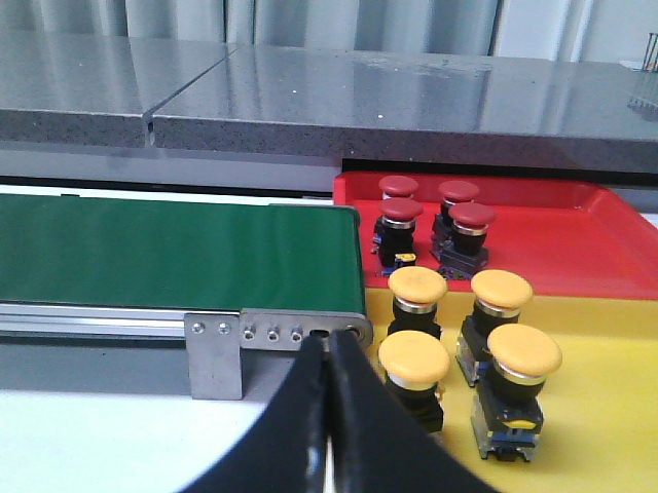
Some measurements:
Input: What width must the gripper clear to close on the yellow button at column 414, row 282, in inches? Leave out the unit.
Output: 1.5
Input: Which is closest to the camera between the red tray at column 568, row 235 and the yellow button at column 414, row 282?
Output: yellow button
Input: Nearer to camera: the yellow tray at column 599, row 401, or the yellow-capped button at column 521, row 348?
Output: yellow-capped button
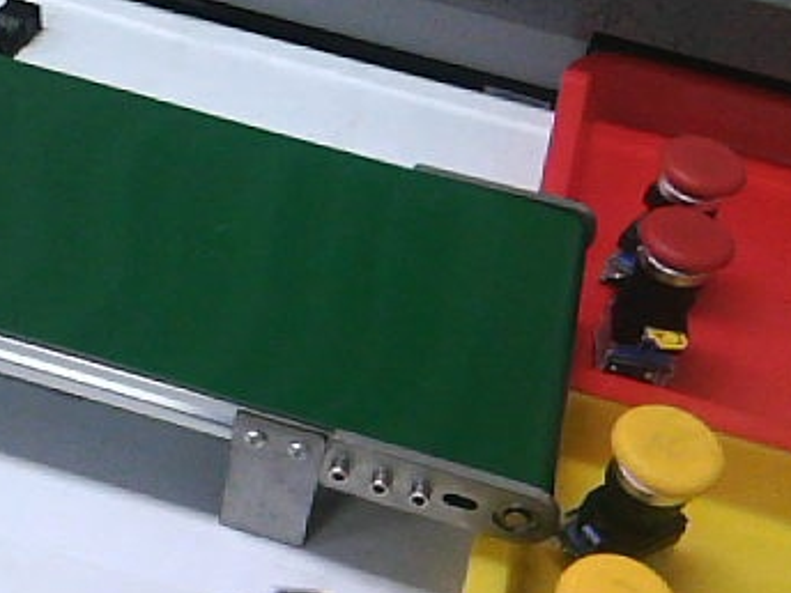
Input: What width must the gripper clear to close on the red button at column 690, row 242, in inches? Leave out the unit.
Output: 1.4
